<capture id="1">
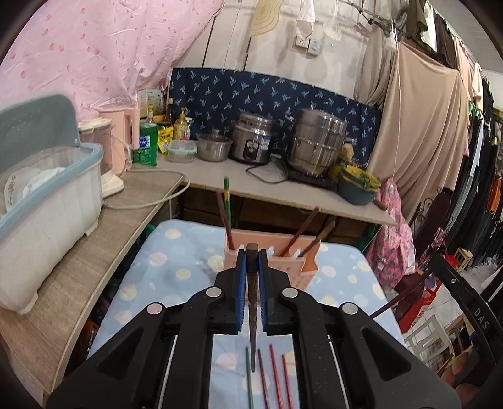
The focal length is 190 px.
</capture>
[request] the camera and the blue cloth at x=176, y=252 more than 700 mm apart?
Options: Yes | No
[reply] No
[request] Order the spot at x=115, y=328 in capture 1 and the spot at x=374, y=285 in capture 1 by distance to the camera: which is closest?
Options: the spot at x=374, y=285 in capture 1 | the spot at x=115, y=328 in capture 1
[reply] the spot at x=115, y=328 in capture 1
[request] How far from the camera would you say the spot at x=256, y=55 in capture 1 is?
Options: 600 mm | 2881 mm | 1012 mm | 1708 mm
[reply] 1012 mm
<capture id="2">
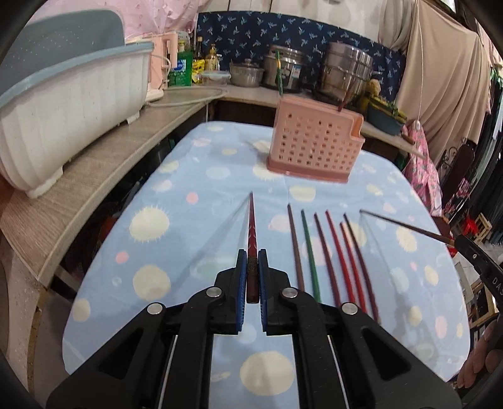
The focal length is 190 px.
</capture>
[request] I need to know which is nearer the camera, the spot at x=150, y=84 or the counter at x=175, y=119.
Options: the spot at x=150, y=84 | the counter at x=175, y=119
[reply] the counter at x=175, y=119
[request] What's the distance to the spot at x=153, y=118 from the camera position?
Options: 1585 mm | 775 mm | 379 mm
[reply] 379 mm
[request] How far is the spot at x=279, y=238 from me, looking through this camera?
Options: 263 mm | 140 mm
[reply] 263 mm
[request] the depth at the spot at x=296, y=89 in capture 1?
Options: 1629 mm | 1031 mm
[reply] 1031 mm
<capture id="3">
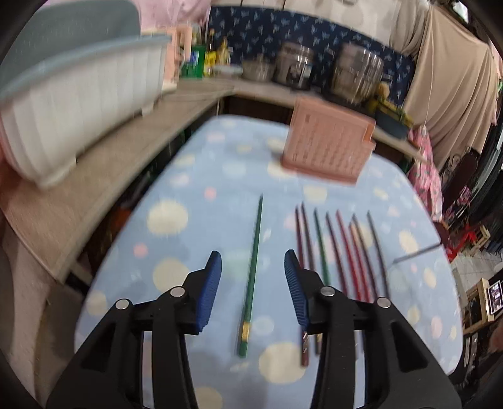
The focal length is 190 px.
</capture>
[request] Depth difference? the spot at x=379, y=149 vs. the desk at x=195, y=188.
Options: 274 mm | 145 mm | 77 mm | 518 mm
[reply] 518 mm
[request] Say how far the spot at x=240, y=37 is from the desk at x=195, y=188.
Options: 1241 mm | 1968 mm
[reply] 1241 mm
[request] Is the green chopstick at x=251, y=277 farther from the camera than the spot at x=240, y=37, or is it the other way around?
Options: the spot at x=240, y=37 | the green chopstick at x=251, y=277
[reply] the spot at x=240, y=37
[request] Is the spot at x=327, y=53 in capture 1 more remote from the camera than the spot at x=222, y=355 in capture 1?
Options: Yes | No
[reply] Yes
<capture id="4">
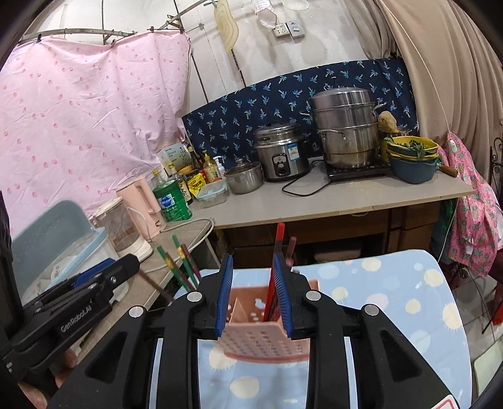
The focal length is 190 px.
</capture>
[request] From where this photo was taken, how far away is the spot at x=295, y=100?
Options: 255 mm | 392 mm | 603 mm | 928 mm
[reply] 928 mm
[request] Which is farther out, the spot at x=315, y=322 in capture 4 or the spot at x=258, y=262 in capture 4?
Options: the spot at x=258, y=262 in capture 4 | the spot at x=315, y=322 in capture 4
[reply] the spot at x=258, y=262 in capture 4
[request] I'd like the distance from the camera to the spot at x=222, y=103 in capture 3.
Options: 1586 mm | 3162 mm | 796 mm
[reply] 796 mm
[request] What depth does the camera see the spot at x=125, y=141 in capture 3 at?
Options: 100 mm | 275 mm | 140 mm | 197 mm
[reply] 275 mm
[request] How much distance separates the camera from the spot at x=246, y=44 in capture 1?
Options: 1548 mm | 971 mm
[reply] 971 mm
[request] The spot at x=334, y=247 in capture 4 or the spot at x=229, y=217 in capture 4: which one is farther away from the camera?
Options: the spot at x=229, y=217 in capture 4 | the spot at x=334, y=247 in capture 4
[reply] the spot at x=334, y=247 in capture 4
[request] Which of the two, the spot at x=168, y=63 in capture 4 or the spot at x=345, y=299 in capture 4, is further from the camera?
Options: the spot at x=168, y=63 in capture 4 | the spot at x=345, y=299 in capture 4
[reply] the spot at x=168, y=63 in capture 4
